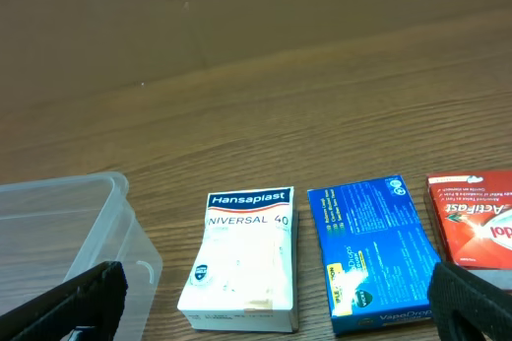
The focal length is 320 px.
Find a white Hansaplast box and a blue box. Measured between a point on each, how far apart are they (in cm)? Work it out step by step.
White Hansaplast box: at (239, 296), depth ≈ 20.9 cm
Blue box: at (379, 256), depth ≈ 21.7 cm
Offset across the image ≈ 9.7 cm
Depth offset = 21.7 - 20.9 = 0.8 cm
Straight-line distance = sqrt(offset across the image^2 + depth offset^2) = sqrt(9.7^2 + 0.8^2) = 9.7 cm
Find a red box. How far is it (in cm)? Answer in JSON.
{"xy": [499, 238], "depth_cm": 21.3}
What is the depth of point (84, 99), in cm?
60.6
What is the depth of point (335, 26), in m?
0.56
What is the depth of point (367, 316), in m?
0.20
